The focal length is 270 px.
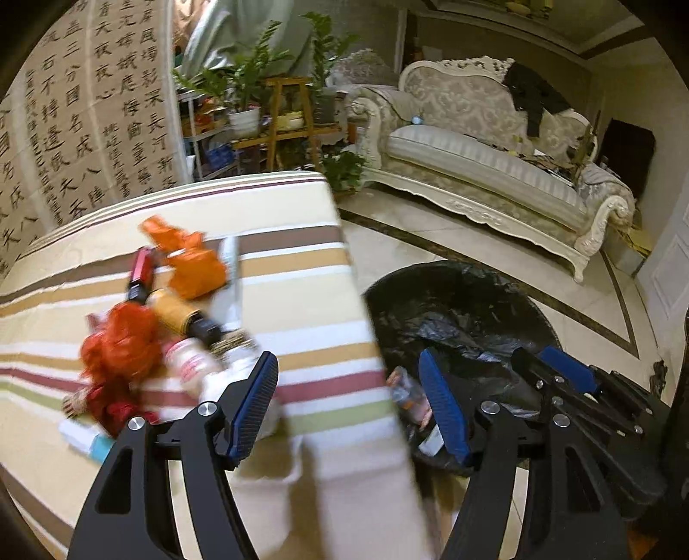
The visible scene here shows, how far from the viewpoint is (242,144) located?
98.4cm

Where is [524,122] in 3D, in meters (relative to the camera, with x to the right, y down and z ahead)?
(1.242, -1.171, 1.265)

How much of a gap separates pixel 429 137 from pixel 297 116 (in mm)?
730

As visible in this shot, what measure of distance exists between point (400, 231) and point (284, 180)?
110.3cm

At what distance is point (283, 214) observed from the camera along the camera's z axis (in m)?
0.28

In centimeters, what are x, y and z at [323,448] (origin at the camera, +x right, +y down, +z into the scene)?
(-1.3, 8.5, 12.2)

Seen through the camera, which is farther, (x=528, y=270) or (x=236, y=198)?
(x=528, y=270)

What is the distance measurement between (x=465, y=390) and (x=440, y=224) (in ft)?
4.97

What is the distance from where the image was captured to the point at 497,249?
132.5cm

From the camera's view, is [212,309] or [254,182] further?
[254,182]

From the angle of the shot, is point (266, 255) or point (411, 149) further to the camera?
point (411, 149)

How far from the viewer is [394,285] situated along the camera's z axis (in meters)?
0.33

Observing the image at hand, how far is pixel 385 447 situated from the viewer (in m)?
0.12

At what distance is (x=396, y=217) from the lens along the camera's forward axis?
1463mm

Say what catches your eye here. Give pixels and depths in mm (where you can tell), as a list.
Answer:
- orange plastic bag [194,263]: 165 mm
- white bottle [194,362]: 129 mm
- yellow folding umbrella [181,315]: 152 mm
- red net bag [116,345]

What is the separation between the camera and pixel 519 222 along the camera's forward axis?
124.1 cm

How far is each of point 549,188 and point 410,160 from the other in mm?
818

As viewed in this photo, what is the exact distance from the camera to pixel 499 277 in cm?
33.0
